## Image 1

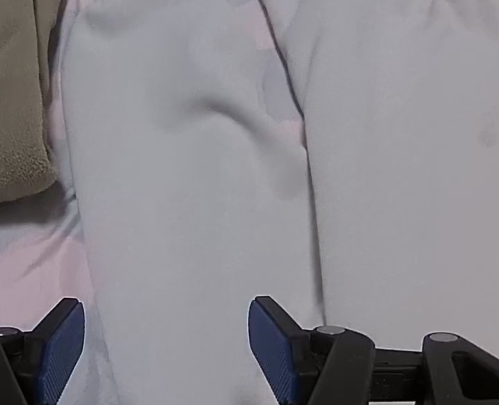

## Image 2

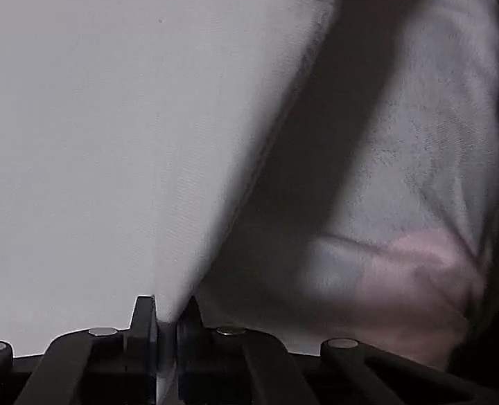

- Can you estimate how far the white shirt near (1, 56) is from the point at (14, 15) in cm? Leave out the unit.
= 2.5
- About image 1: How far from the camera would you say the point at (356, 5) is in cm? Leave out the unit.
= 46.0
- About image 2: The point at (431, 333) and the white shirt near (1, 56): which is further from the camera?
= white shirt near (1, 56)
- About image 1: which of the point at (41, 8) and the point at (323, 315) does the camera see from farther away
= point at (41, 8)
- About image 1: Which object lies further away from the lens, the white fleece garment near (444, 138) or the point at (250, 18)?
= point at (250, 18)
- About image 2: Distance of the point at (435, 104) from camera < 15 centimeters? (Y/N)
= N
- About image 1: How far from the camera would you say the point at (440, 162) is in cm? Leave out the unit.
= 36.3
